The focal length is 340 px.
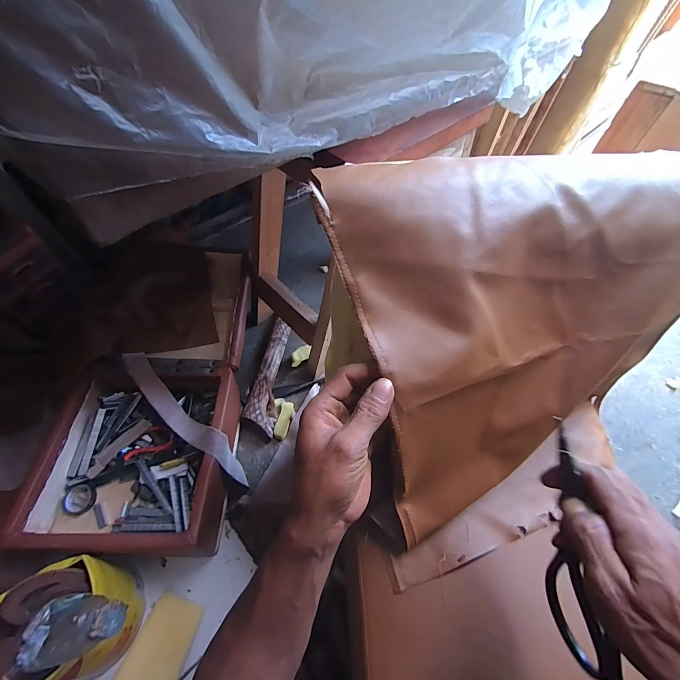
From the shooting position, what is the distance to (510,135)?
1.200 metres

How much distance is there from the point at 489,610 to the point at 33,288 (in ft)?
2.938

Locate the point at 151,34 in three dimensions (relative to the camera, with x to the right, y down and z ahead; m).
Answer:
(-0.138, -0.223, 0.251)

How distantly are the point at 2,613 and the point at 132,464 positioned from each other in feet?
0.732

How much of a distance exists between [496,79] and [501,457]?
53.3cm

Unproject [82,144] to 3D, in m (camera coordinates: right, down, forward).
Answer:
(-0.198, -0.150, 0.265)

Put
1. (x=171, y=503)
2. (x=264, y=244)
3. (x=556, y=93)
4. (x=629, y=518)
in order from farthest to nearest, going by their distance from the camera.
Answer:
(x=556, y=93), (x=264, y=244), (x=171, y=503), (x=629, y=518)

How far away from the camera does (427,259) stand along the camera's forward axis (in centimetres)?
29.6

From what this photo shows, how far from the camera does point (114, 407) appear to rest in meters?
0.647

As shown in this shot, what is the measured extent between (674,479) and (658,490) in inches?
1.75

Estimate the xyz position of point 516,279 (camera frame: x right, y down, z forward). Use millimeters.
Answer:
(159, -55, 310)

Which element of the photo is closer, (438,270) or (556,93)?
(438,270)

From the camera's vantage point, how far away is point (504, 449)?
36.6cm

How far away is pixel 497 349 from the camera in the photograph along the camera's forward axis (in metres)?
0.316

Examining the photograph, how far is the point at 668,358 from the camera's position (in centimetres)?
86.9

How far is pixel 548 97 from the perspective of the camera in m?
1.158

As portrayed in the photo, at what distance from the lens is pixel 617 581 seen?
210 mm

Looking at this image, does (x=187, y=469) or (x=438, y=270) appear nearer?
(x=438, y=270)

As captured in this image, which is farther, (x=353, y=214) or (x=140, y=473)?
(x=140, y=473)

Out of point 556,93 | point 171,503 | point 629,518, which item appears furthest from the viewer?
point 556,93

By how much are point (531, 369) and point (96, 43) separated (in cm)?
43.8

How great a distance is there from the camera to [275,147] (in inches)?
14.04

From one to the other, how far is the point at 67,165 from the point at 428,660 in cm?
54.1
